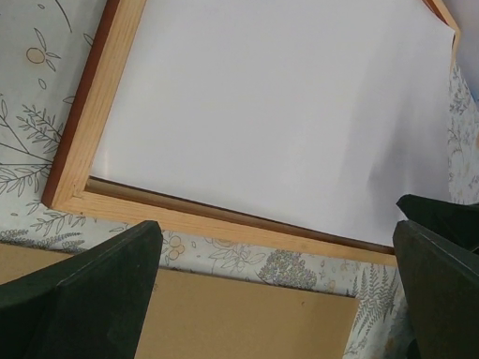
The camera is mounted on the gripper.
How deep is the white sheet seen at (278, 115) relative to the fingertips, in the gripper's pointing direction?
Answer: About 18.0 centimeters
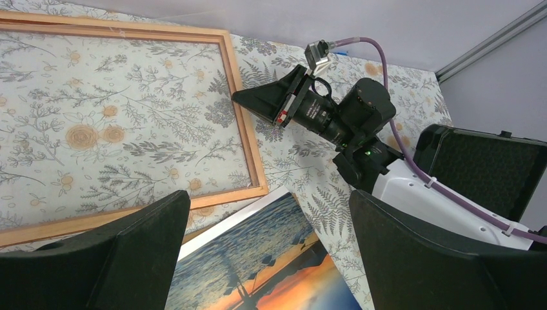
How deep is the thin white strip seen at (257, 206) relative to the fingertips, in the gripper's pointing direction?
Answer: About 15.3 centimeters
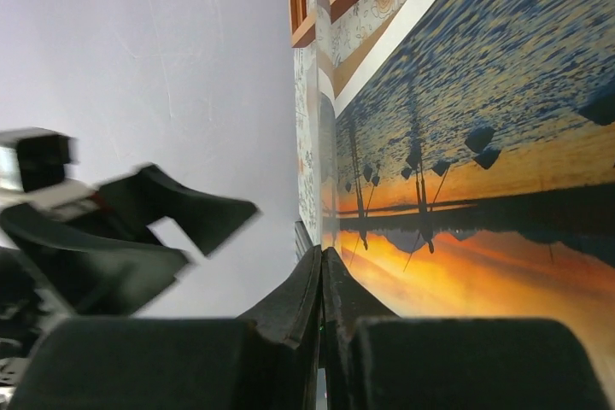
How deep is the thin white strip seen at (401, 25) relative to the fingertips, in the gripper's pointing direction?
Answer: About 14.0 centimeters
